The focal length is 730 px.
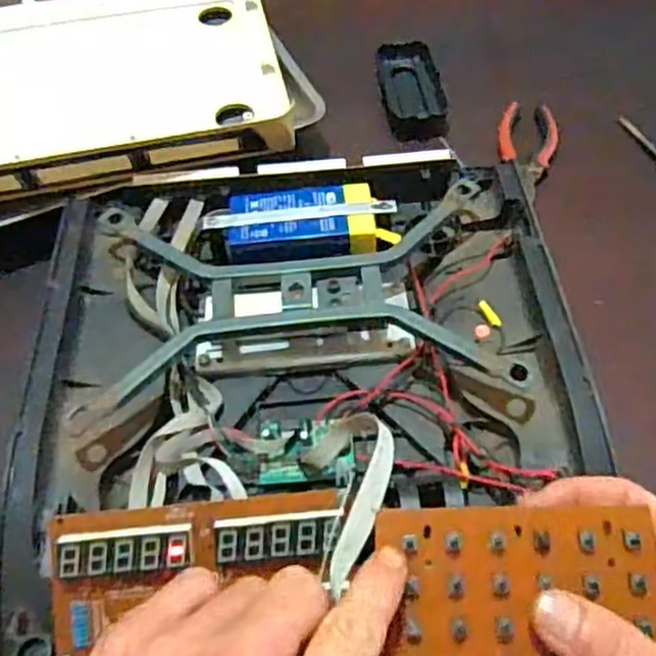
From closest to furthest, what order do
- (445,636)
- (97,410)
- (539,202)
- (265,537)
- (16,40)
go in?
(445,636) < (265,537) < (97,410) < (539,202) < (16,40)

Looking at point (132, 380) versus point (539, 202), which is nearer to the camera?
point (132, 380)

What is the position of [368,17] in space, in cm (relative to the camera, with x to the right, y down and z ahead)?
(4.1, -31.1, 69.9)

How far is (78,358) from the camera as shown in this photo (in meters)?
0.470

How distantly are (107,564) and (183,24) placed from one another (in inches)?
20.05

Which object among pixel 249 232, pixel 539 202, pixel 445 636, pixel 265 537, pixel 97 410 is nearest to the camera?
pixel 445 636

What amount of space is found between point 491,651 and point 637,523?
0.077 m

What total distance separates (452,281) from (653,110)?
11.84 inches

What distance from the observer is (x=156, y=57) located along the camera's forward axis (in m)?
0.660

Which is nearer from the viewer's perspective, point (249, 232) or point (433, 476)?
point (433, 476)

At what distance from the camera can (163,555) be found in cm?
37.6

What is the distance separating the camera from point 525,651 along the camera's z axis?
0.992 feet

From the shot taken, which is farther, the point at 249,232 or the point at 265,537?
the point at 249,232

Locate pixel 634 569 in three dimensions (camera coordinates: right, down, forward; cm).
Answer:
(12.1, 9.4, 30.4)

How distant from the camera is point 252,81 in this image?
24.10 inches

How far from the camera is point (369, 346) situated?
47.7 cm

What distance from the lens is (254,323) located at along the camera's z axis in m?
0.456

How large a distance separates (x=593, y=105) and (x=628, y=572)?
0.461 meters

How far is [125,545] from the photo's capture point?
14.80 inches

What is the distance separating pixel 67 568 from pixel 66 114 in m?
0.393

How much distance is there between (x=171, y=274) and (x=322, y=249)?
0.105m

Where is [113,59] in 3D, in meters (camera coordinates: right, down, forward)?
(-0.201, -0.252, 0.664)
